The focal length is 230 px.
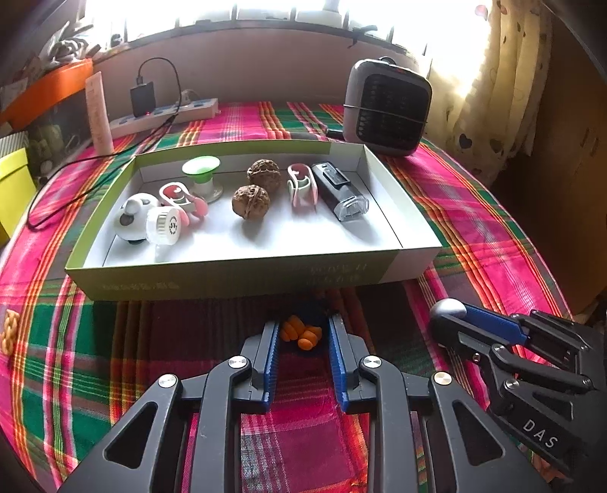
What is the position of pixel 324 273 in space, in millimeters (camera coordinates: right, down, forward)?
(11, 8, 128)

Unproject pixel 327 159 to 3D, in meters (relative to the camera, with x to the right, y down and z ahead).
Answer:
(0.025, -0.102, 0.227)

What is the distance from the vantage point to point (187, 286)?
11.7 centimetres

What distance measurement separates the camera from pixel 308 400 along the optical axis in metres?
0.102

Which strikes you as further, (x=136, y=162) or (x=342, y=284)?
(x=136, y=162)

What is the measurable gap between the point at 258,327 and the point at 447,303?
0.116 m

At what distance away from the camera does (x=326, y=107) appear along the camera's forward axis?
0.454 m

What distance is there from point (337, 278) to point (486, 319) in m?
0.105

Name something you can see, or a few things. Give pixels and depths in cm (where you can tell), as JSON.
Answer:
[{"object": "window", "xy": [265, 11]}, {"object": "curtain", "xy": [504, 76]}, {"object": "box", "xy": [242, 273], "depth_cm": 11.7}]

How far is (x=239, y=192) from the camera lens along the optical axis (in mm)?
161

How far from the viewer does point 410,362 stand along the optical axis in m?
0.119

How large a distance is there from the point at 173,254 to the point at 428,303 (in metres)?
0.184

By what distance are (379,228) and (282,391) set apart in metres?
0.146

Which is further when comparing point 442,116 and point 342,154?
point 442,116

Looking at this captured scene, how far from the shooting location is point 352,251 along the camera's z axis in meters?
0.119

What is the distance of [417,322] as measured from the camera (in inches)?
5.39

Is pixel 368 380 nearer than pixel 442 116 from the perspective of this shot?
Yes

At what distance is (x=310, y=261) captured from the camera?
0.388ft
